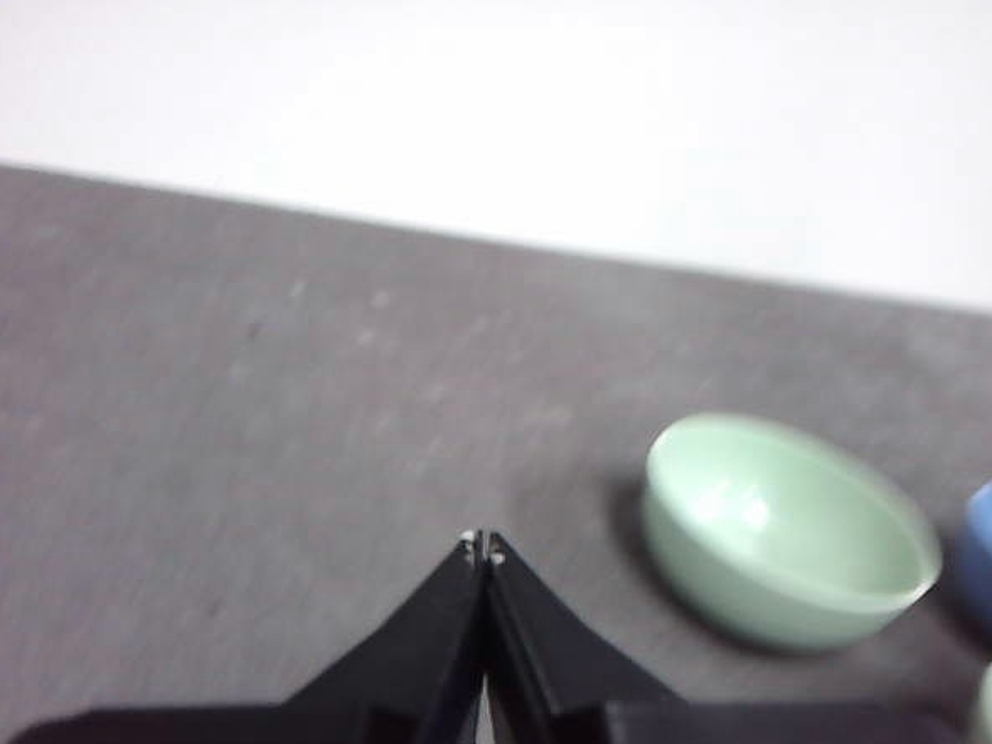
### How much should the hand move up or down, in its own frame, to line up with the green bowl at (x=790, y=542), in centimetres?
down: 14.3 centimetres

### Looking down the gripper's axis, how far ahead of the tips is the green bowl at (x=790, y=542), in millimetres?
approx. 247 millimetres

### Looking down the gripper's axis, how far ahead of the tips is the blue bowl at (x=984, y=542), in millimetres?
approx. 230 millimetres

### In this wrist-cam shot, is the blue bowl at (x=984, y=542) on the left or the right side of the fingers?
right

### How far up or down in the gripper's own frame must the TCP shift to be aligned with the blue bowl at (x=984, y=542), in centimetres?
down: 13.3 centimetres

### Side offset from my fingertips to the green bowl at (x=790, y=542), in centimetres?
right: 16.6 centimetres

